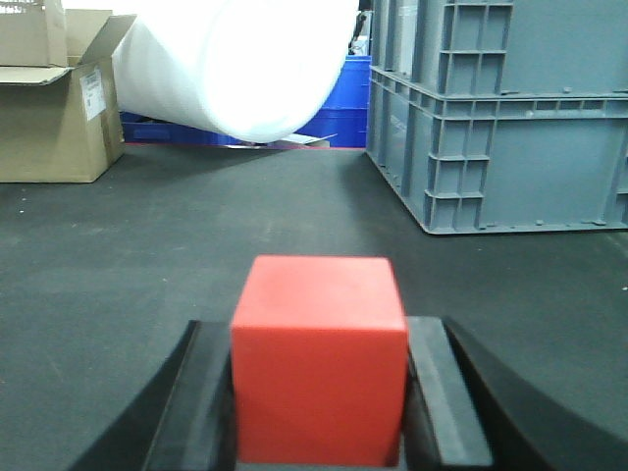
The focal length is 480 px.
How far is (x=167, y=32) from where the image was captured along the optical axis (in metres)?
1.101

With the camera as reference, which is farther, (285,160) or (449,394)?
(285,160)

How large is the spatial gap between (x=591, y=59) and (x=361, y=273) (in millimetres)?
828

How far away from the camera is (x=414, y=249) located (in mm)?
819

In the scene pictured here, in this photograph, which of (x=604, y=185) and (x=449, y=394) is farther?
(x=604, y=185)

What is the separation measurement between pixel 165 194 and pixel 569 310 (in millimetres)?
794

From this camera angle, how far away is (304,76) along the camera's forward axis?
4.307 feet

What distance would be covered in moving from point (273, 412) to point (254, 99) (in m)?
1.183

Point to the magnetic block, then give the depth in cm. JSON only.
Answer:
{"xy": [321, 364], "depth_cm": 8.8}

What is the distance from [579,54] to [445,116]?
22.0 centimetres

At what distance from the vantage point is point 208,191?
106.9 cm

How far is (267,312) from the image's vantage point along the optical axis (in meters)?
0.090

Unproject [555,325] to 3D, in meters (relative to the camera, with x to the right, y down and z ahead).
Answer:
(0.304, 0.133, 0.616)

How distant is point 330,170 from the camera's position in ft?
4.002

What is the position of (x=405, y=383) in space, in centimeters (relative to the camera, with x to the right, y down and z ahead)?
(1.7, 3.1, 9.1)

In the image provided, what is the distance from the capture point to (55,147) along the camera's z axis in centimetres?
108.9

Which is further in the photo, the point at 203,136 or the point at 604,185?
the point at 203,136

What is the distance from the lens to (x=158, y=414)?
0.249 feet
